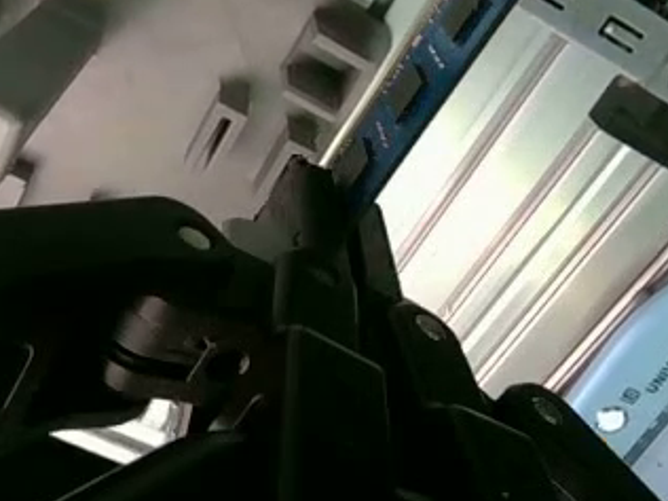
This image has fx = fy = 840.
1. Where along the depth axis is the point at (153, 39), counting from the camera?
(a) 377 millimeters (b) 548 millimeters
a
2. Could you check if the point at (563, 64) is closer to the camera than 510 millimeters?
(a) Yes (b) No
a
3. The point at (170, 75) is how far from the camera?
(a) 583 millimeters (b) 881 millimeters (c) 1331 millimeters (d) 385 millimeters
d
